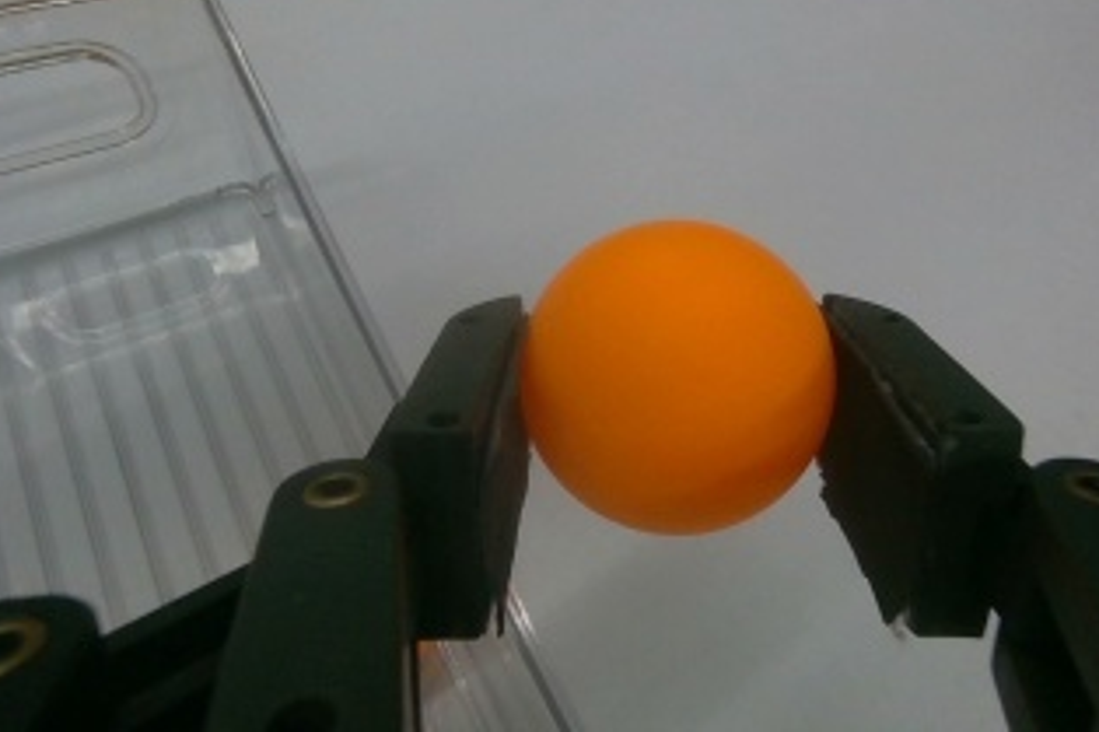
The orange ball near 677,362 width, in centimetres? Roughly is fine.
3 centimetres
